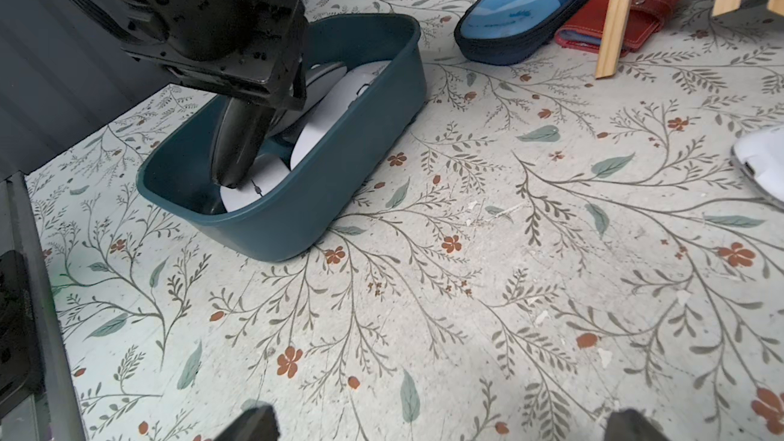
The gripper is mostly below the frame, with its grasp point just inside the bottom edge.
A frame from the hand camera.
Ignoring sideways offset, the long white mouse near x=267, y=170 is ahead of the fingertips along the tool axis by 25 centimetres.
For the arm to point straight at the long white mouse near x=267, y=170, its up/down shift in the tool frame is 4 centimetres down.
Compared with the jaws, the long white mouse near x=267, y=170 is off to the left.
